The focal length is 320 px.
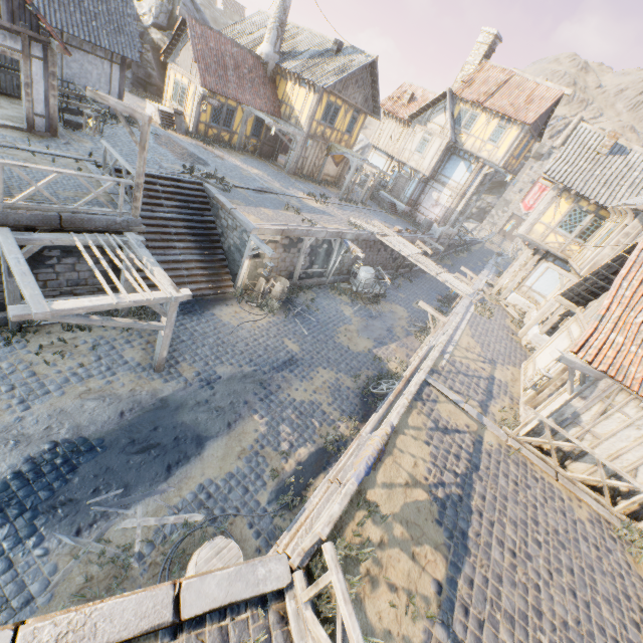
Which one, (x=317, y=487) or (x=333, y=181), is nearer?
(x=317, y=487)

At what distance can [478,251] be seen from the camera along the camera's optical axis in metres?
38.5

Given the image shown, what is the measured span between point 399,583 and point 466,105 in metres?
31.4

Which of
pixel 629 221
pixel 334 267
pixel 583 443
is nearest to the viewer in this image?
pixel 583 443

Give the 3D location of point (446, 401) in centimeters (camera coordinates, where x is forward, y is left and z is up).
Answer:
(941, -366, -234)

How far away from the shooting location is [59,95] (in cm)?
1539

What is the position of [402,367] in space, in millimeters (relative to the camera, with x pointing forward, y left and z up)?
(15945, -4011, -2267)

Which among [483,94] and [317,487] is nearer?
[317,487]

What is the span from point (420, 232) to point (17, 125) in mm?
24891

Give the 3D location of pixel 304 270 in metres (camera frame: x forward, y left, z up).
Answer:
(17.81, 0.92, 2.81)

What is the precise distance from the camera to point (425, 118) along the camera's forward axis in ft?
90.9

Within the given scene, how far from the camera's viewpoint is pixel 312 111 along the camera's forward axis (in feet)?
72.4

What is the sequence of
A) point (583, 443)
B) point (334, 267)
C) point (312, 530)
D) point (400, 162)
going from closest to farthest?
point (312, 530), point (583, 443), point (334, 267), point (400, 162)

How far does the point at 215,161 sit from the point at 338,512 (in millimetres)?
19886

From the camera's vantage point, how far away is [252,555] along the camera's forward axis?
24.0 ft

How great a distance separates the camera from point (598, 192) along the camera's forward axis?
1645 cm

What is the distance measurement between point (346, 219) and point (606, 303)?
15130 millimetres

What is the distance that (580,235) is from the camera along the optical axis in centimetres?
1742

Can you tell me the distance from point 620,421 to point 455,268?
26.8 meters

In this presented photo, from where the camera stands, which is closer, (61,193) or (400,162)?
(61,193)

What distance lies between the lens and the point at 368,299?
2045cm

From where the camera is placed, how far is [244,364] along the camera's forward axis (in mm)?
11820

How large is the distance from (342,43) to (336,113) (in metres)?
4.12
